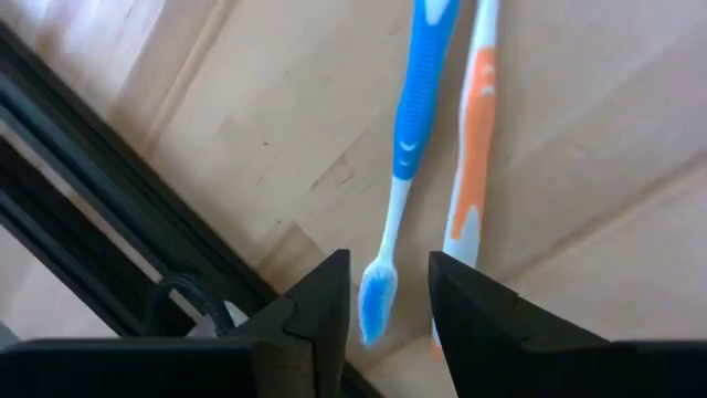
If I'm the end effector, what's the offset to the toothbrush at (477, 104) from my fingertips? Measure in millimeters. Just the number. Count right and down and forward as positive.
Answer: 28, -46, 19
